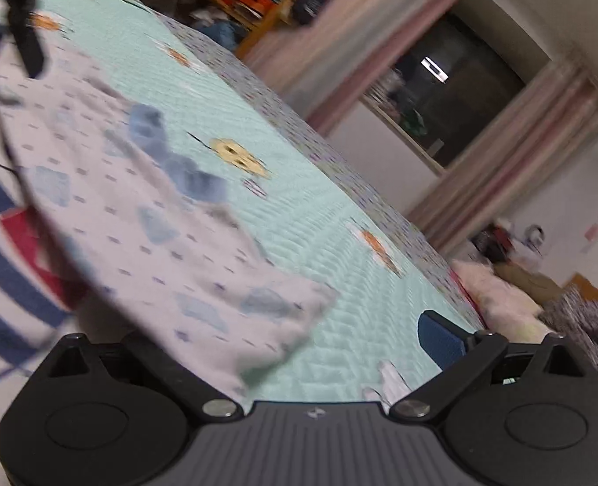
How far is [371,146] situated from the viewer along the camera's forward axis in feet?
7.56

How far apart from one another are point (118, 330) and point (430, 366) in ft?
1.10

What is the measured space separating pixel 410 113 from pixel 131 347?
304.8 cm

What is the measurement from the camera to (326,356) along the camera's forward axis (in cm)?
22.1

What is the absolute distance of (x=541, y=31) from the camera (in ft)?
5.58

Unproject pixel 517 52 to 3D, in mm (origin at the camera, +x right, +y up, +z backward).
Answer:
(1971, 1751, -2138)

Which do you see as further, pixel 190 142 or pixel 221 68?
pixel 221 68

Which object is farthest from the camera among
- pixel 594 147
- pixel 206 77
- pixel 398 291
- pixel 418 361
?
pixel 594 147

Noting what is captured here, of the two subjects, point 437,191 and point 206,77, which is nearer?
point 206,77

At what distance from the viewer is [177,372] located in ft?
0.23

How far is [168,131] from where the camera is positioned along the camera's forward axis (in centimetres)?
30.5

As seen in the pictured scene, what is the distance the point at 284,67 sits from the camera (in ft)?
7.00

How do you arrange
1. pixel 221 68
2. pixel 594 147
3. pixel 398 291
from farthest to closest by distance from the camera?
pixel 594 147
pixel 221 68
pixel 398 291

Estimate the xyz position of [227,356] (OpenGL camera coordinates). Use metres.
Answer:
(-0.030, -0.046, -0.127)

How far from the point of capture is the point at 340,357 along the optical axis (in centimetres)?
23.1

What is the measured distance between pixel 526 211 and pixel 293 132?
207.2 centimetres

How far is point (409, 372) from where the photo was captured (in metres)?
0.29

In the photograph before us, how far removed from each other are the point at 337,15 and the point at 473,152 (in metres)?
1.42

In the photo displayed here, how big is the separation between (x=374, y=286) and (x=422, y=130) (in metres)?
2.76

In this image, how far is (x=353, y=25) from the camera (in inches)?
78.07

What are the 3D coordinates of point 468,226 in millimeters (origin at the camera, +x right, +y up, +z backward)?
(1187, 115, -2094)

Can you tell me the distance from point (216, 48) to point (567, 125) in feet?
7.85

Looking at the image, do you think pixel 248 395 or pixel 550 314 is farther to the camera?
pixel 550 314
